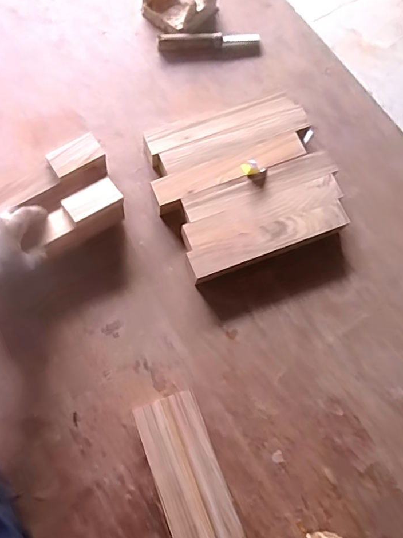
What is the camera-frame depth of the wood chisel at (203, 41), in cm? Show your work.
Edge pixels: (157, 42), (260, 40)
Real span across the line of sight ≈ 18.9 cm
Apparent span = √((260 - 157)² + (42 - 40)²) = 103 px
Focal length ≈ 450 px
Distance = focal length · real span / apparent span = 450 · 18.9 / 103 = 82.6 cm
